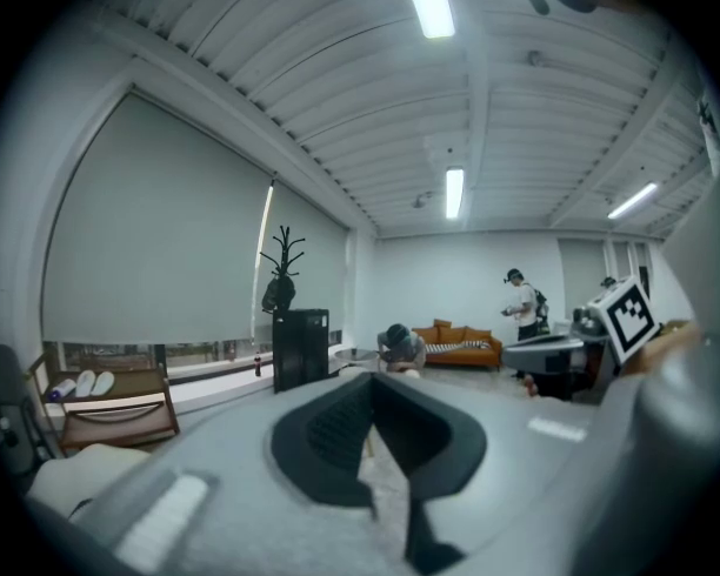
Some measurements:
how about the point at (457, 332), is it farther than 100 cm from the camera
yes

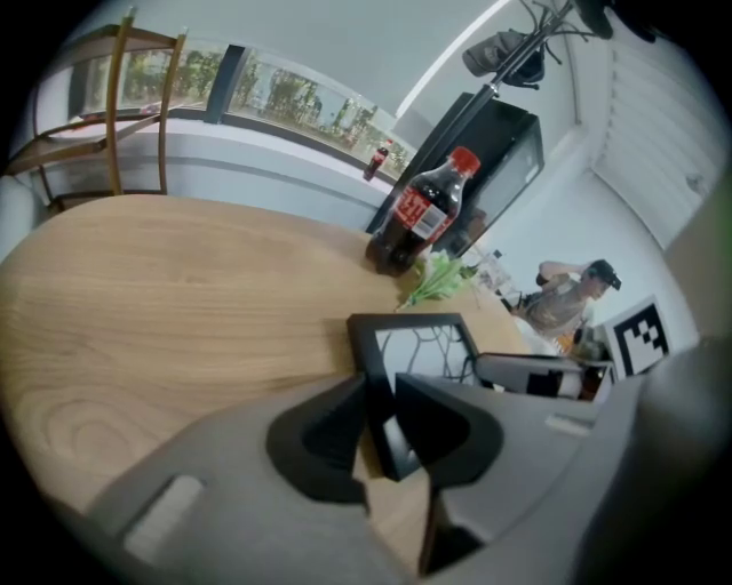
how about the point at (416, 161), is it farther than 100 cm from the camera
no

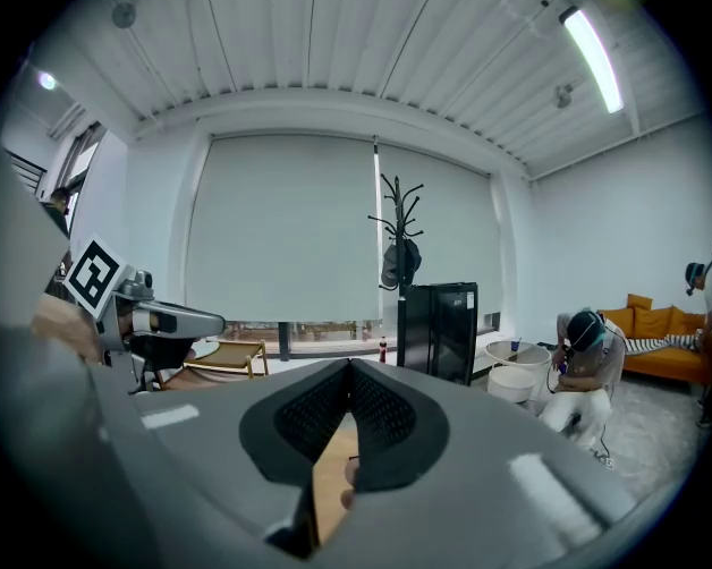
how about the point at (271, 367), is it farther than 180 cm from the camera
no

